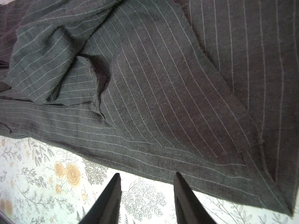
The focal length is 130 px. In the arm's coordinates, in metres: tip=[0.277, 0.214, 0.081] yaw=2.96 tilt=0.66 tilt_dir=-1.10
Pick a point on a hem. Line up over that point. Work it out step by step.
Hem: at (145, 164)
Going straight down, the gripper lands at: (169, 154)
Error right in the picture ~ -0.033 m
Error up in the picture ~ -0.017 m
Picture right, in the arm's axes = (cos(yaw), sin(yaw)) = (cos(2.96), sin(2.96)) = (-0.984, 0.181)
Picture up, in the arm's axes = (-sin(yaw), cos(yaw)) = (-0.181, -0.984)
Move = error right * picture right + error up * picture up = -0.033 * (-0.984, 0.181) + (-0.017) * (-0.181, -0.984) = (0.036, 0.011) m
Goal = tip + move = (0.277, 0.214) + (0.036, 0.011) = (0.313, 0.225) m
Length of the move = sqrt(0.036**2 + 0.011**2) = 0.038 m
Lined up before moving (within 0.02 m)? 0.038 >= 0.02, so no
